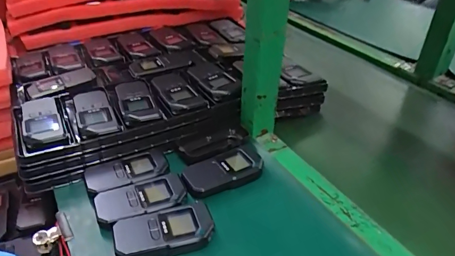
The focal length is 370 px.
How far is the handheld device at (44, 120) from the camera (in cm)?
56.6
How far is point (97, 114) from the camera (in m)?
0.57
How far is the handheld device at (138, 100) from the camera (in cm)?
60.7
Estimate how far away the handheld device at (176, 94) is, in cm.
62.4
